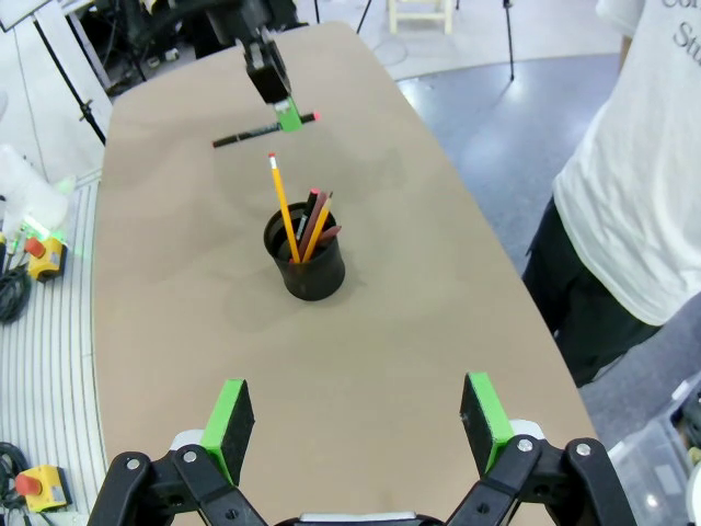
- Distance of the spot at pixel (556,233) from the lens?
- 699 millimeters.
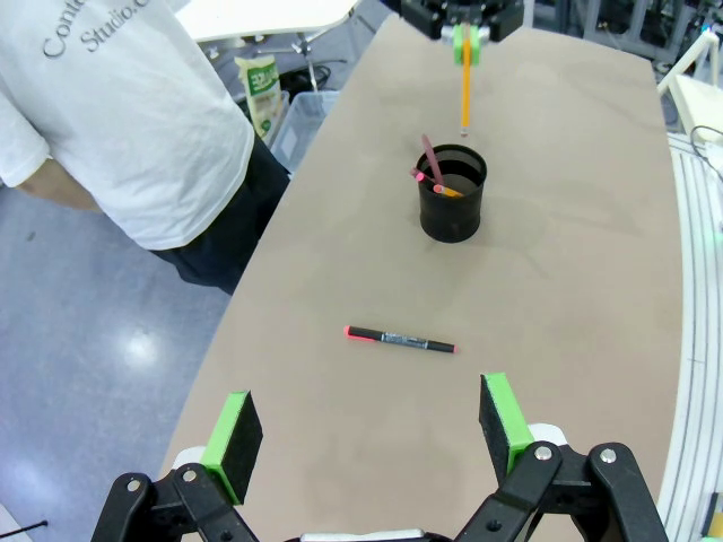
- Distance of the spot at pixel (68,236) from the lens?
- 2076 millimeters.
